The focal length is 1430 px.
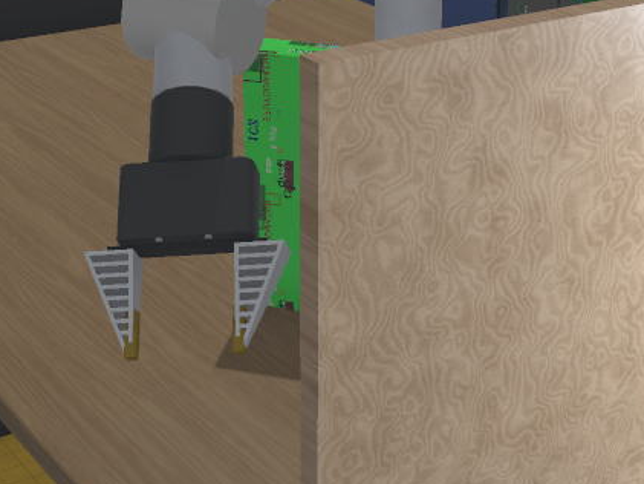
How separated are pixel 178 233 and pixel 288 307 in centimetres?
66.3

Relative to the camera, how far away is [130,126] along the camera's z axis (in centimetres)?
218.9

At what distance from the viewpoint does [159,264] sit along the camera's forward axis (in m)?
1.747

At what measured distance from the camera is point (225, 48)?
103.0 centimetres

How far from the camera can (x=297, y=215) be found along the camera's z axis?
1.585 meters

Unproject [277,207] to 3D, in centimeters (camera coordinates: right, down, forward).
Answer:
(-4.9, -3.8, 159.0)

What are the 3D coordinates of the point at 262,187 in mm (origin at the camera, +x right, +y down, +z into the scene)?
(-66, -60, 1586)

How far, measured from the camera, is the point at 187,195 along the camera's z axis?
989 millimetres

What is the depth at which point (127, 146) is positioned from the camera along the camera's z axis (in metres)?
2.112

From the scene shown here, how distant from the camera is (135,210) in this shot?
991mm

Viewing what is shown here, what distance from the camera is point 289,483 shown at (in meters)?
1.322

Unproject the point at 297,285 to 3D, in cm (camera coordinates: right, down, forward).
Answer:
(-2.7, 4.9, 162.1)

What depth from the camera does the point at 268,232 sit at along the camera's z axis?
63.21 inches
